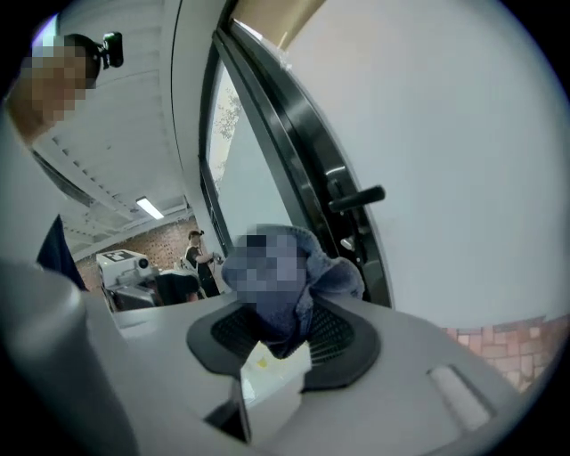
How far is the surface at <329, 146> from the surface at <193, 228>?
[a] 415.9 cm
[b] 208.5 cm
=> a
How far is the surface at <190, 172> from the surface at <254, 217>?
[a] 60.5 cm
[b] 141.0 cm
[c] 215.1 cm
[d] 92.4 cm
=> c
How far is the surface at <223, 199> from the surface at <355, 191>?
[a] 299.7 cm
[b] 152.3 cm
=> b
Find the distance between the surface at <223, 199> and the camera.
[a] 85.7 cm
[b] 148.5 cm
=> b
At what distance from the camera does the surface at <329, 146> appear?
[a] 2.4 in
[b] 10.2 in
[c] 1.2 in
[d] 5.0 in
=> b
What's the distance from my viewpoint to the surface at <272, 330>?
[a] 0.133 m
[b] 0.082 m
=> b
